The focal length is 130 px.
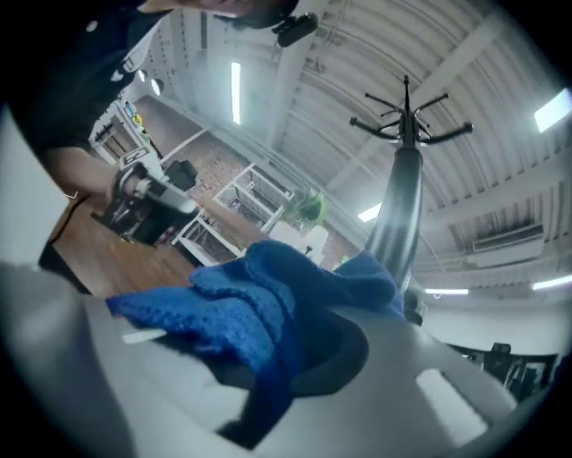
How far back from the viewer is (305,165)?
10.769ft
